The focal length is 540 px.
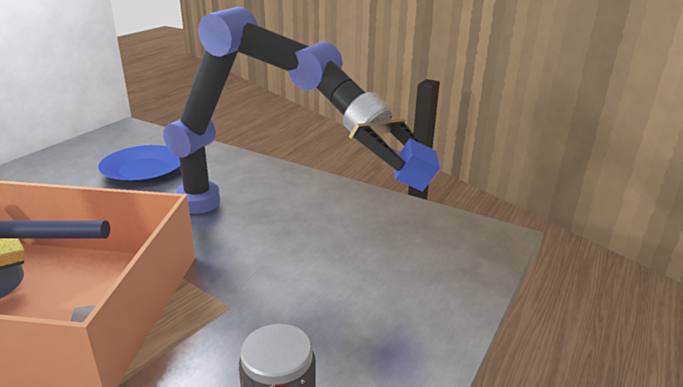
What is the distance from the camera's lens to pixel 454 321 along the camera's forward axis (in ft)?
2.54

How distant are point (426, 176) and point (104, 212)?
518 mm

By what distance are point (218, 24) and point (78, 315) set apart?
0.46 m

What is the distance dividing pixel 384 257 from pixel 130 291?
412 mm

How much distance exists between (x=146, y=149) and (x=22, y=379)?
68.9cm

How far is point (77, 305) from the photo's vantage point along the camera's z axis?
78.5 cm

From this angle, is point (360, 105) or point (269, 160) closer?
point (360, 105)

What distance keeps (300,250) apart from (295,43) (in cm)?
34.3

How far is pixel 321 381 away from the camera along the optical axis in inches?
26.48

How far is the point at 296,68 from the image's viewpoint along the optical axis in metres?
0.85

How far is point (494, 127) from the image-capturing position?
2.76 m

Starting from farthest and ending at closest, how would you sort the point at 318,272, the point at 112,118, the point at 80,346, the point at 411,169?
the point at 112,118 > the point at 318,272 > the point at 411,169 > the point at 80,346

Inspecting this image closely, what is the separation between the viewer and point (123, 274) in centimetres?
66.1

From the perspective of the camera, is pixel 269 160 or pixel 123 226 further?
pixel 269 160

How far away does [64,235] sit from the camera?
28.02 inches

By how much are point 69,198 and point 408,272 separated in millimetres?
560

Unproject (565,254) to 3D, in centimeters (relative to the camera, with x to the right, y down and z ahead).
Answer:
(101.2, 27.4, 242.0)

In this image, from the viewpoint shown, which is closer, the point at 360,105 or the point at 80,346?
the point at 80,346

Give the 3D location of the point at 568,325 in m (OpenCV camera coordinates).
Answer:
(0.851, 0.494, 2.013)

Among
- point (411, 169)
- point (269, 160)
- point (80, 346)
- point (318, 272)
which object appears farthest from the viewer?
point (269, 160)

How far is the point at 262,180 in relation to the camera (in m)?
1.15

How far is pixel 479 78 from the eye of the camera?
107.89 inches

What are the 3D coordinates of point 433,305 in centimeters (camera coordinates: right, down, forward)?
(13.8, 16.8, 80.2)
